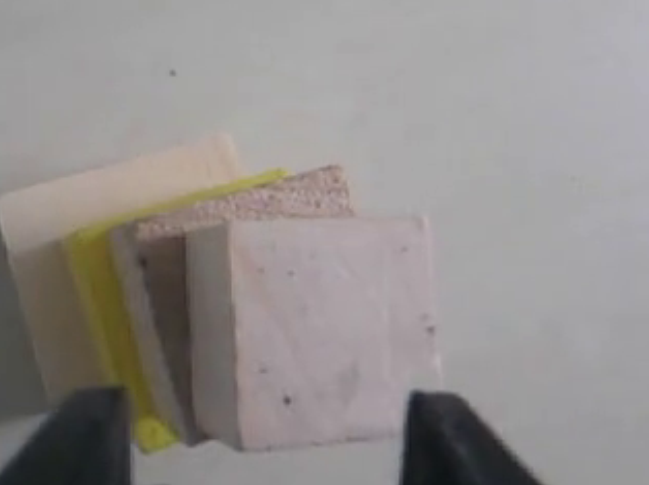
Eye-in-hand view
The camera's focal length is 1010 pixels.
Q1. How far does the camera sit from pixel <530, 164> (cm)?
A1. 45.0

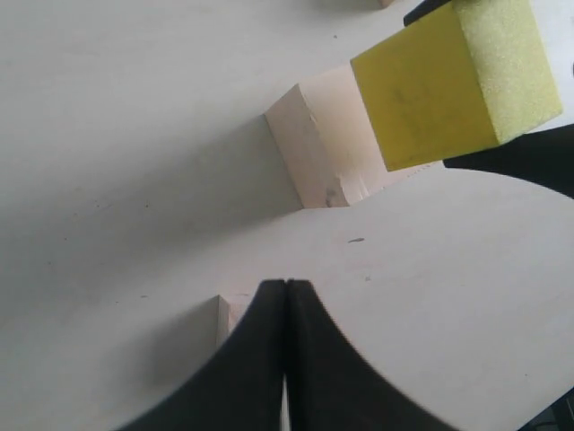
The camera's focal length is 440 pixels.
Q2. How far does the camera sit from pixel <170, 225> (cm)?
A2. 30.9

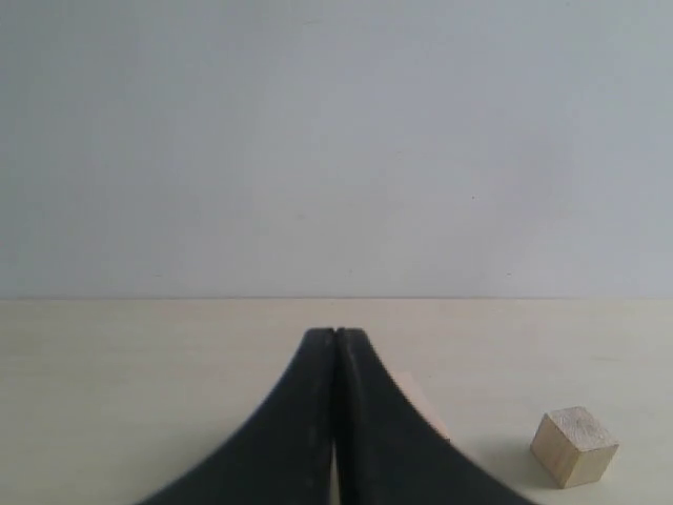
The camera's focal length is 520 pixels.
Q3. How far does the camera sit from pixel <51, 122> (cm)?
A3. 52.1

